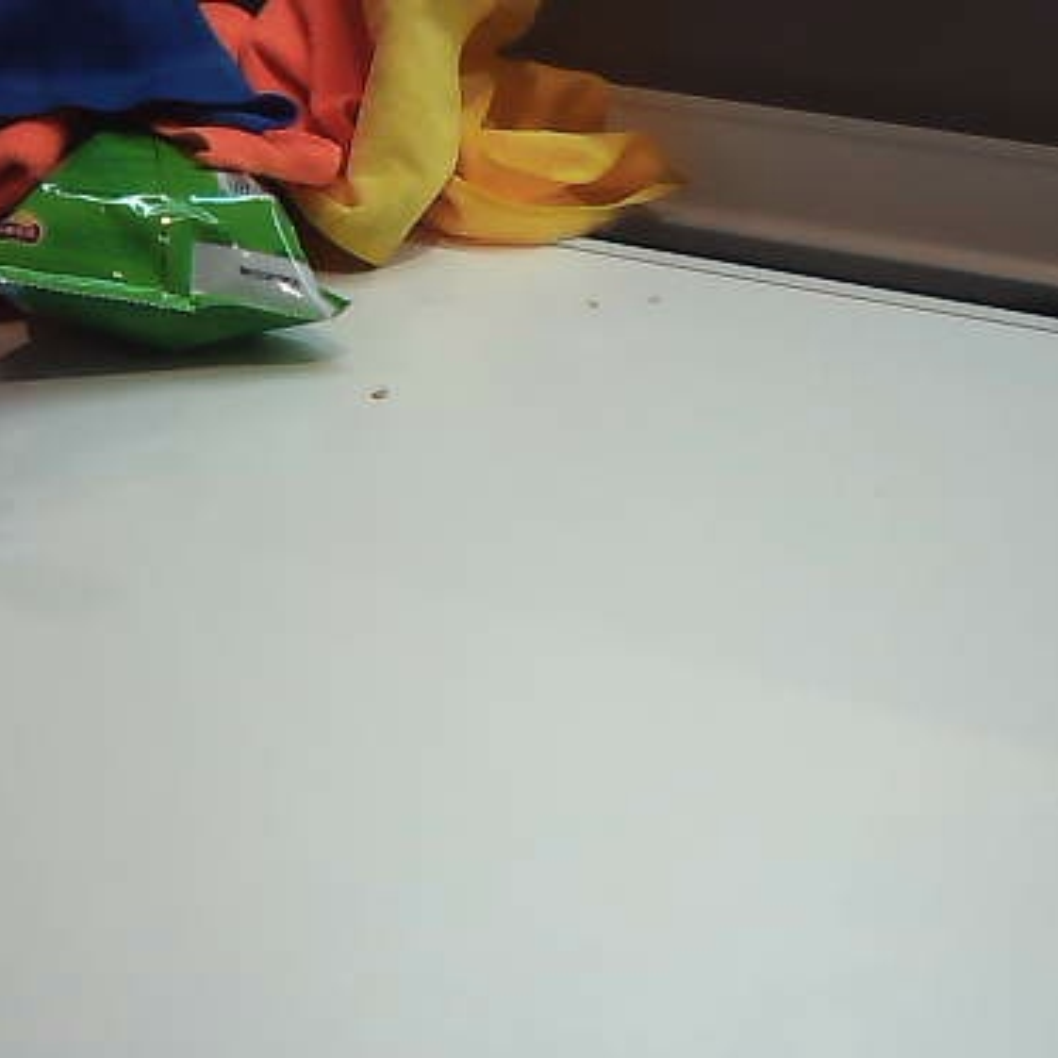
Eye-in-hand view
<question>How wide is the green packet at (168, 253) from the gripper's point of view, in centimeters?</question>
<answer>around 7.5cm</answer>
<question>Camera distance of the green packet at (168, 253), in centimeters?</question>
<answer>around 48.2cm</answer>
